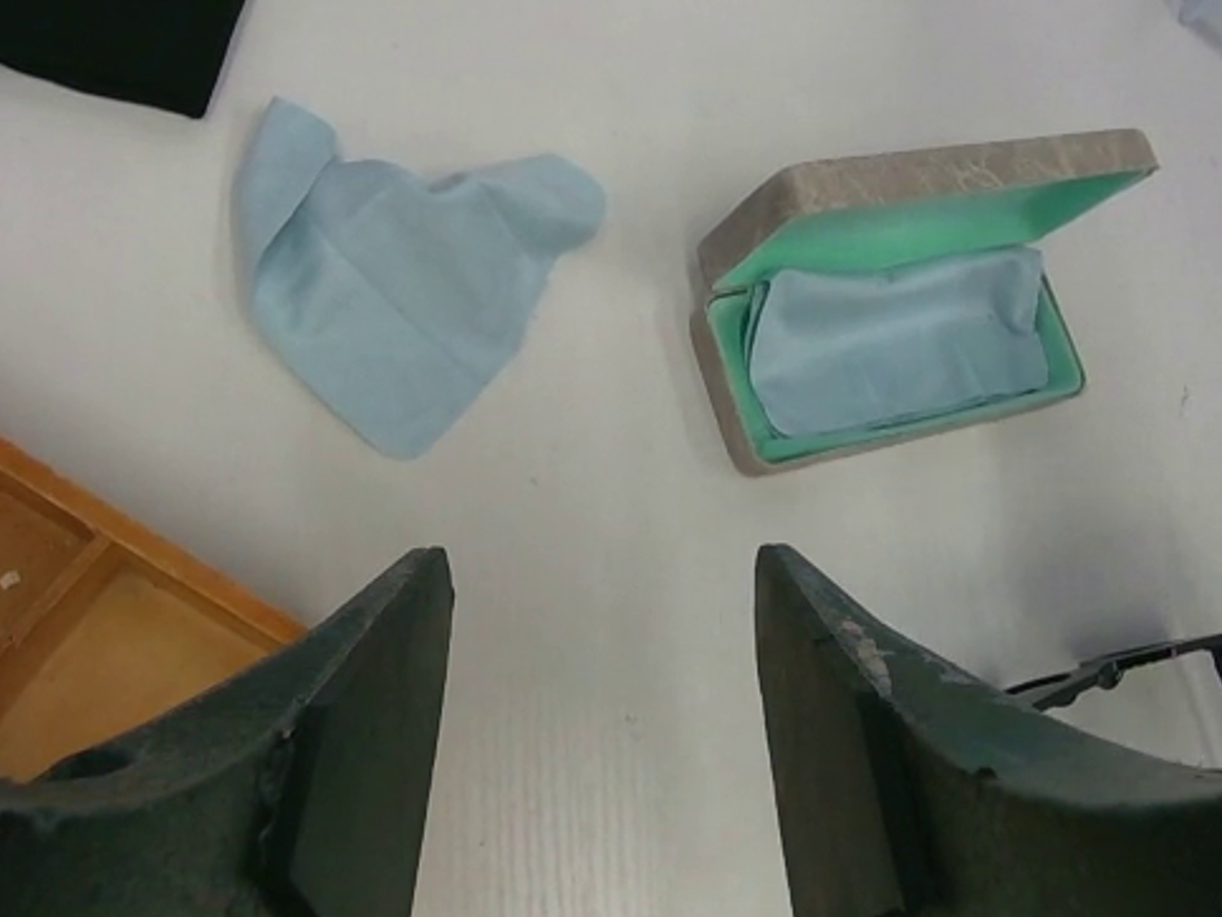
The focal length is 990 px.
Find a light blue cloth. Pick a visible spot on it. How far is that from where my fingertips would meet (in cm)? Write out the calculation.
Where the fingertips would meet: at (598, 567), depth ≈ 14.9 cm
Light blue cloth: at (400, 284), depth ≈ 31.4 cm
Forward = object depth - fingertip depth = 31.4 - 14.9 = 16.5 cm
Right of the fingertips ≈ -6.6 cm
Down from the fingertips ≈ -6.9 cm
Distance = √(forward² + right² + down²) = √(16.5² + (-6.6)² + (-6.9)²) = 19.1 cm
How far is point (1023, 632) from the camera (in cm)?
37.1
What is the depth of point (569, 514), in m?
0.323
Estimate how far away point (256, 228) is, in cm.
30.2
